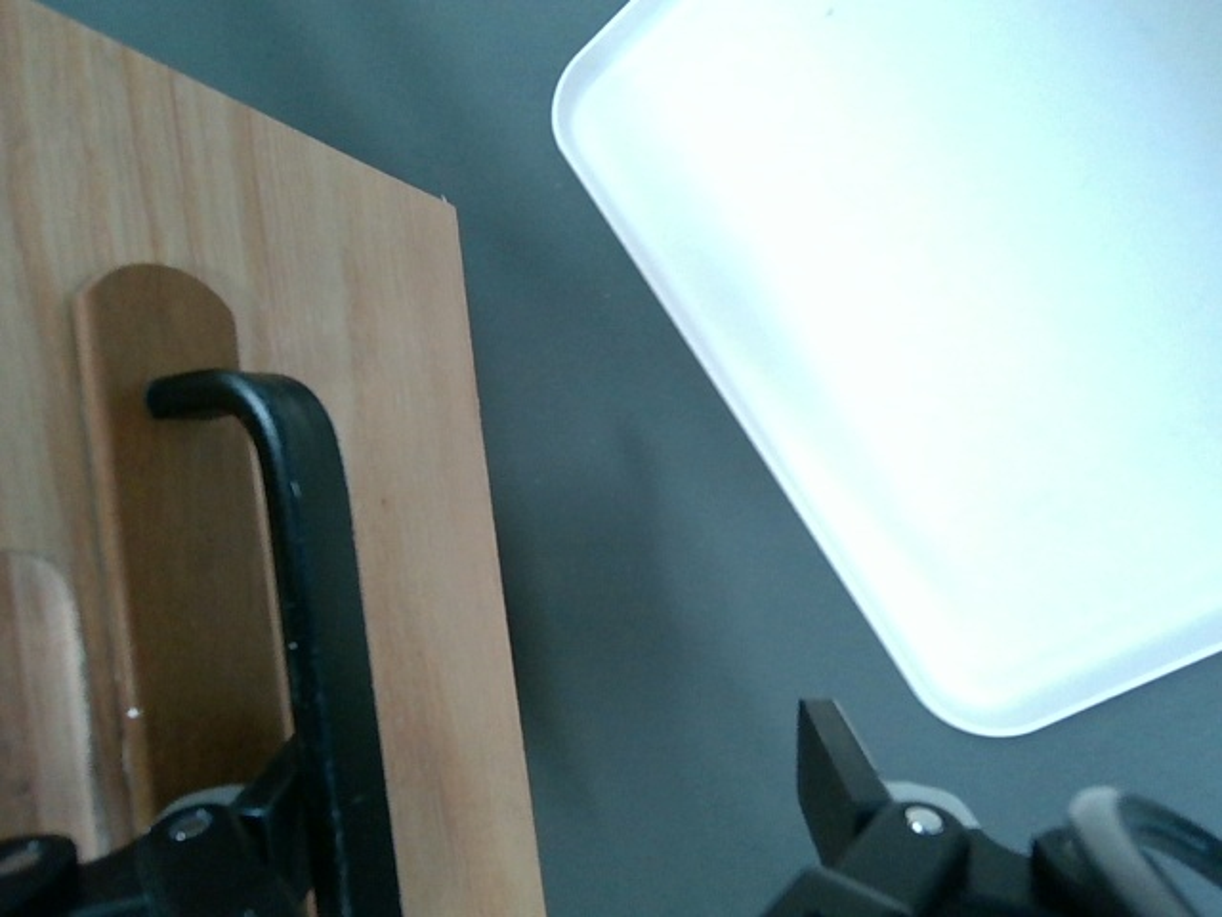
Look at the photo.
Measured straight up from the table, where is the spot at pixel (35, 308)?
0.275 meters.

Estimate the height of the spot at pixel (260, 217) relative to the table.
0.226 meters.

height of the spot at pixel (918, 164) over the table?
0.000 meters.

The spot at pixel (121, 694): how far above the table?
0.275 meters.

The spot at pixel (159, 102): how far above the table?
0.246 meters.

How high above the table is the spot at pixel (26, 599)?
0.282 meters.

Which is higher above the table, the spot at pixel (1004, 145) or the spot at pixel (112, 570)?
The spot at pixel (112, 570).

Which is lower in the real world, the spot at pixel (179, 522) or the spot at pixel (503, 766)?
The spot at pixel (503, 766).

